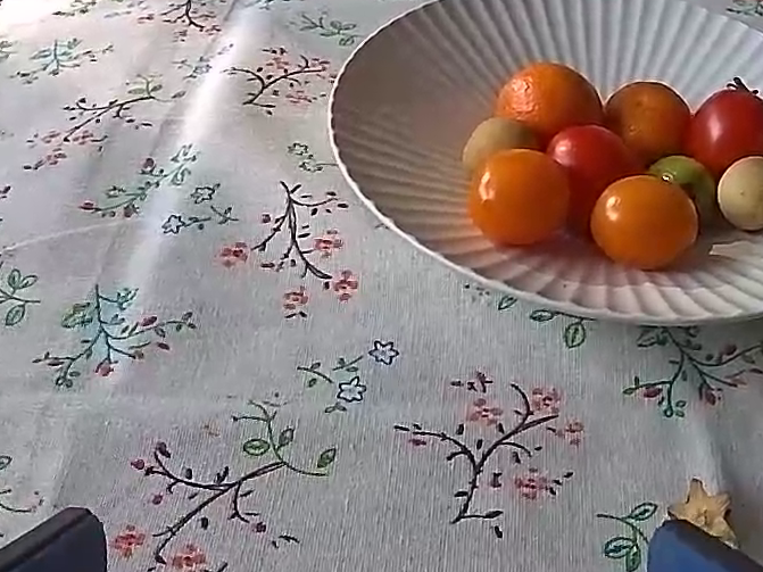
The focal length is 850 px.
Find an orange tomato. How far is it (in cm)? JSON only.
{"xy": [645, 218], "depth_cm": 24.7}
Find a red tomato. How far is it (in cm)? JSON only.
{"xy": [734, 125], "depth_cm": 27.5}
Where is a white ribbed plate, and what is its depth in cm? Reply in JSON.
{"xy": [424, 74], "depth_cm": 32.4}
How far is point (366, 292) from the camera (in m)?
0.285
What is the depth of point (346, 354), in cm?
27.0
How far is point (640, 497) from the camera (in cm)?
22.9
